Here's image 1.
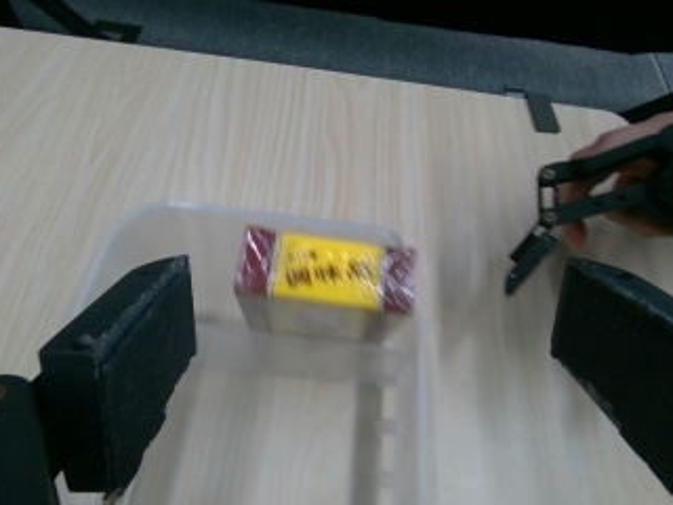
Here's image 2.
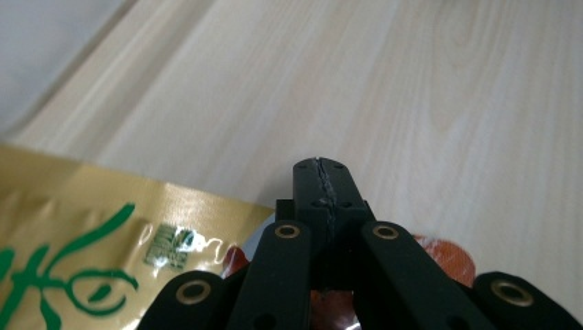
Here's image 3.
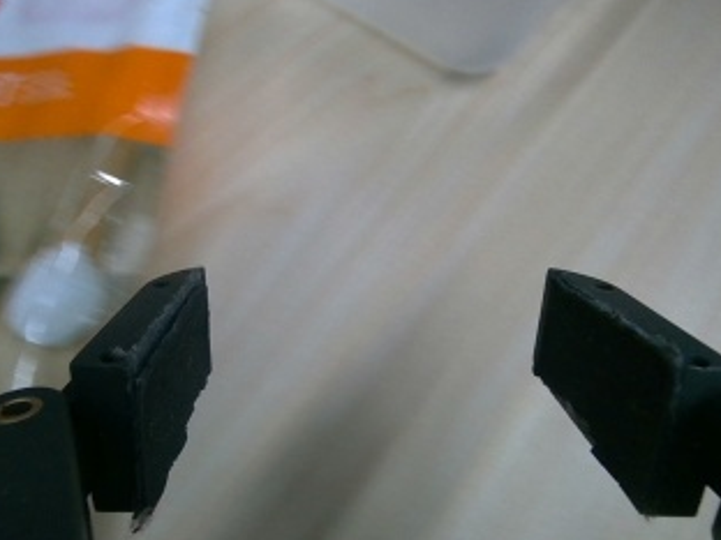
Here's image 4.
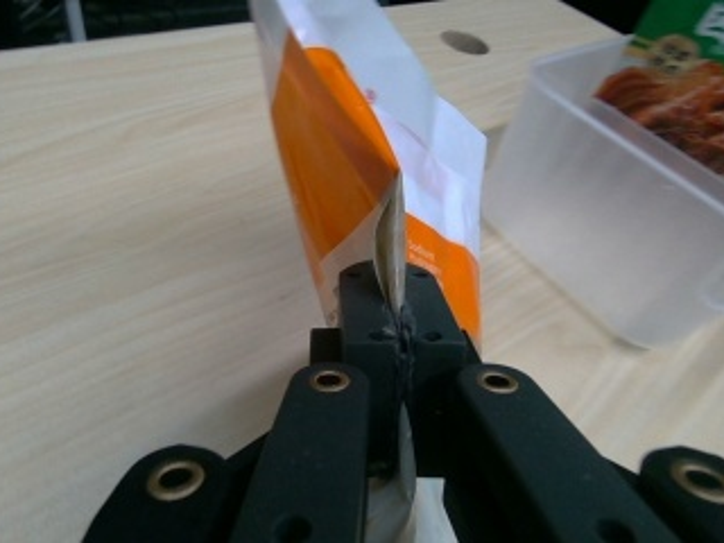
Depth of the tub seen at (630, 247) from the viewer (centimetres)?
The estimated depth of the tub seen at (630, 247) from the camera is 23.2 centimeters.
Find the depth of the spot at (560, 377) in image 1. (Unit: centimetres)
From the lens, the spot at (560, 377) in image 1 is about 27.6 centimeters away.
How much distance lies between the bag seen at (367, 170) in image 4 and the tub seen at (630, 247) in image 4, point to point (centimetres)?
The Euclidean distance from the bag seen at (367, 170) in image 4 to the tub seen at (630, 247) in image 4 measures 17.9 centimeters.
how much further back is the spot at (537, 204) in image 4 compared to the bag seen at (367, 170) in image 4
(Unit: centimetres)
Along the viewing axis, the spot at (537, 204) in image 4 lies beyond the bag seen at (367, 170) in image 4 by 16.0 centimeters.
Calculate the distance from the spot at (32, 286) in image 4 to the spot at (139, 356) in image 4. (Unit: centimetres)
The Euclidean distance from the spot at (32, 286) in image 4 to the spot at (139, 356) in image 4 measures 5.9 centimeters.
